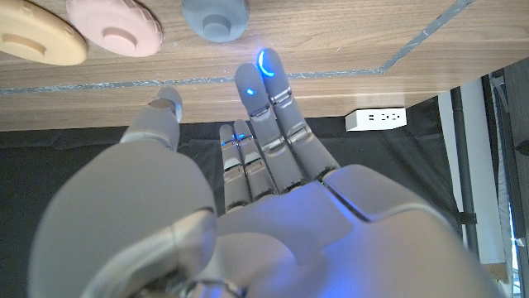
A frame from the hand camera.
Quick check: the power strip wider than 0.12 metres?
no
